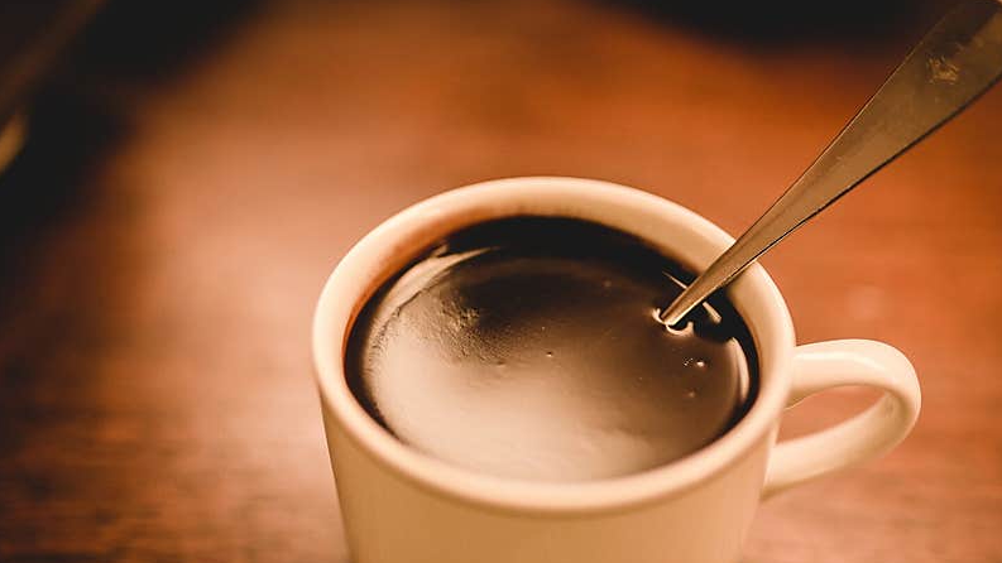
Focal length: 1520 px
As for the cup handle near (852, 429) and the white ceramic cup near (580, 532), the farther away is the cup handle.
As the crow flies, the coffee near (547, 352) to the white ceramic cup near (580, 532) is 0.05 m.
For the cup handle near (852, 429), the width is 0.02 m.
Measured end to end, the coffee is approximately 0.07 m.
